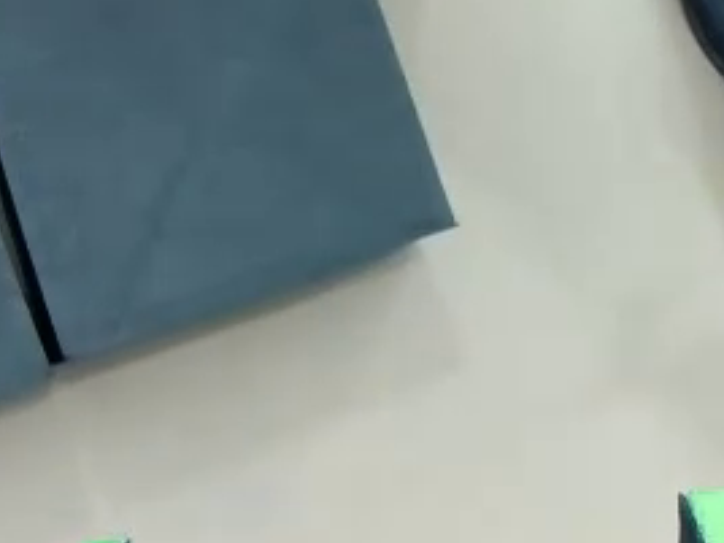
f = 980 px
Question: Tell me how far into the scene point (357, 471) sits, measured from the camera.
Answer: approximately 51.5 cm

Question: Find the distance between point (255, 295) and the camera.
Answer: approximately 47.4 cm

Question: How much farther into the scene does point (676, 39) lie than point (133, 290)?
Answer: approximately 24.1 cm

Question: How far is point (255, 295) to point (676, 39)?
Answer: approximately 40.5 cm

Question: Need depth of point (268, 217) from the camera.
Answer: approximately 48.0 cm

Question: depth from camera for point (328, 209)
Answer: approximately 49.1 cm

